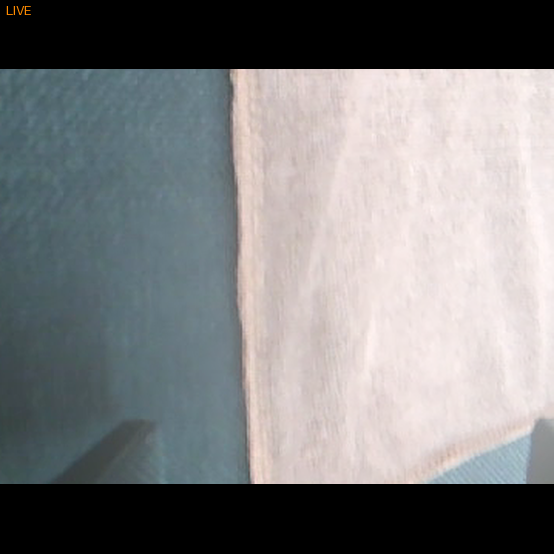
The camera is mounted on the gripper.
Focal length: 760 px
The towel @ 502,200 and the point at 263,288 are 0.091 meters apart.
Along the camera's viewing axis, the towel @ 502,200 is 0.216 meters out.
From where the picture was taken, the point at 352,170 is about 0.174 meters away.
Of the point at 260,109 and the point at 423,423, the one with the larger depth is the point at 423,423.
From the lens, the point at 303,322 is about 0.168 meters away.
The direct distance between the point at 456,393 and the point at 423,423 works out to 0.015 meters.
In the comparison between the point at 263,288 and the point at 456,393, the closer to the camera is the point at 263,288.
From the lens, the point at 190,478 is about 0.153 meters away.
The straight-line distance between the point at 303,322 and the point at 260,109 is 0.047 meters.
